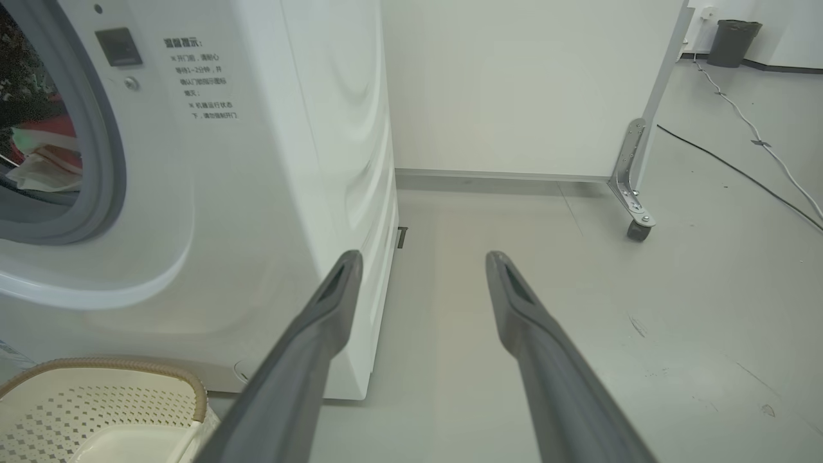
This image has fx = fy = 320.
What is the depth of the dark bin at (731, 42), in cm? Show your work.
True size ≈ 24.1 cm
Edges: (714, 37), (748, 47)
Size in the image = sqrt((748 - 714)^2 + (47 - 37)^2) = 35 px
Depth = focal length * true size / size in the image = 320 * 24.1 / 35 = 220.3 cm
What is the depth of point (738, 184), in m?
0.920
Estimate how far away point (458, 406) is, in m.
0.463
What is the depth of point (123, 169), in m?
0.241
